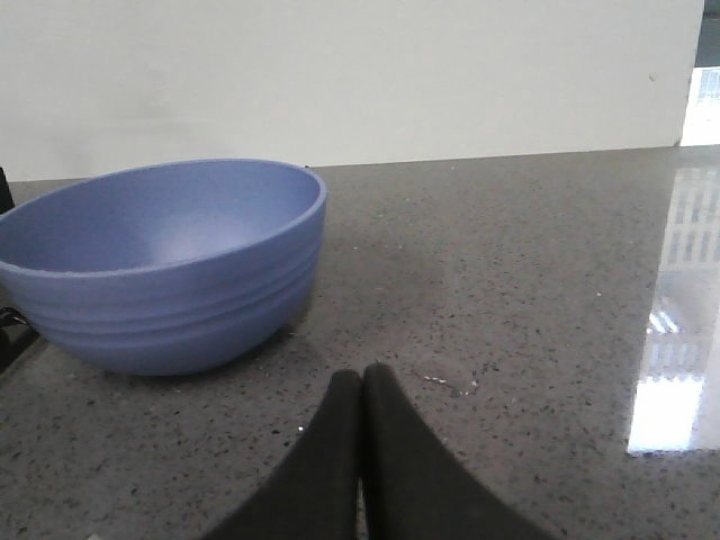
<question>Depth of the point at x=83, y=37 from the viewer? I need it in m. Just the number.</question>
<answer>0.532</answer>
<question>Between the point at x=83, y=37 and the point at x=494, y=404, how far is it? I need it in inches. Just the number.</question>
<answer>20.5</answer>
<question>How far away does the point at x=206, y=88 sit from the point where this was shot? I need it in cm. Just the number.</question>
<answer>54.9</answer>
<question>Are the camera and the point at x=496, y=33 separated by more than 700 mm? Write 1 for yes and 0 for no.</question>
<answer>0</answer>
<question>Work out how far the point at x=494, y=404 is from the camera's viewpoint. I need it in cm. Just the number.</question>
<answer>22.6</answer>
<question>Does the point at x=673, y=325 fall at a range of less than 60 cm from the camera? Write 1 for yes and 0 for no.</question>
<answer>1</answer>
